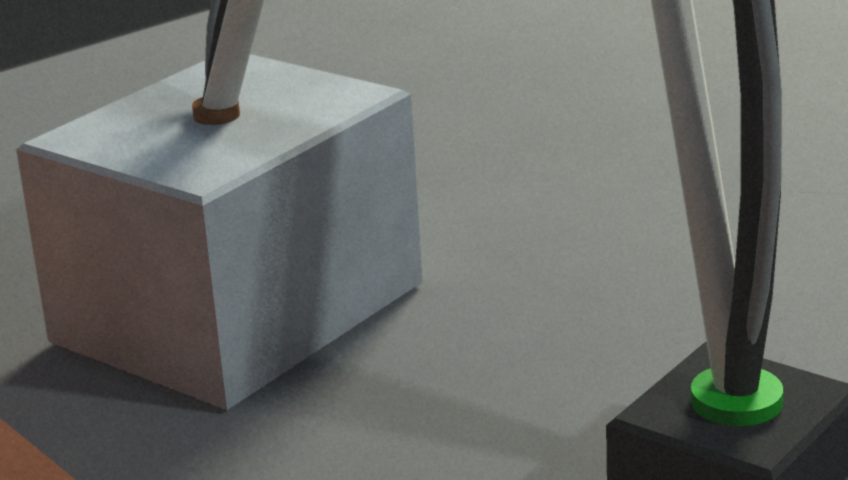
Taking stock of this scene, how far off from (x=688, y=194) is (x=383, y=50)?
1.318 feet

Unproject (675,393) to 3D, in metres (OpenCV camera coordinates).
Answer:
(0.077, 0.047, 0.570)

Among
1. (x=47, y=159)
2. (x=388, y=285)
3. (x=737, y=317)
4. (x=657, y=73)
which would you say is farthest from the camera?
(x=657, y=73)

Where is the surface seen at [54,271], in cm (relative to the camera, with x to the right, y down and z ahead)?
(-13.1, 1.1, 66.1)

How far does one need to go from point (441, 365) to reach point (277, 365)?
0.189 feet

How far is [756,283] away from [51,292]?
0.262m

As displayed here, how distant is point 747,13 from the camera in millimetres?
530

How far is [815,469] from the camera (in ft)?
1.811

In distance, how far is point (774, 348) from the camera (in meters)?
0.651

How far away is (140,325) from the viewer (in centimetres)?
64.2

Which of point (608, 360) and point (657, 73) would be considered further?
point (657, 73)

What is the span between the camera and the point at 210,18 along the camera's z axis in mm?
672

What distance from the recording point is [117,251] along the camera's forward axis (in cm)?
63.4

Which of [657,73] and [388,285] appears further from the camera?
[657,73]

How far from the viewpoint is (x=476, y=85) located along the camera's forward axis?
89.0cm

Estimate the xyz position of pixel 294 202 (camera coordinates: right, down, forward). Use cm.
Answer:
(-4.4, -1.3, 63.3)

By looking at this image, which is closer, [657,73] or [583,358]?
[583,358]

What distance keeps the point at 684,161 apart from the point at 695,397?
7.1 centimetres

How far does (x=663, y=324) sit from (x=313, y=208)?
0.441ft

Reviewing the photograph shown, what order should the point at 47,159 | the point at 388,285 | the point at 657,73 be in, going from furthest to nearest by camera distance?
the point at 657,73 → the point at 388,285 → the point at 47,159

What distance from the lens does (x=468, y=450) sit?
1.979ft

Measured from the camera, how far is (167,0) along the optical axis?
3.833m

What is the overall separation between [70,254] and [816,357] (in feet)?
0.860
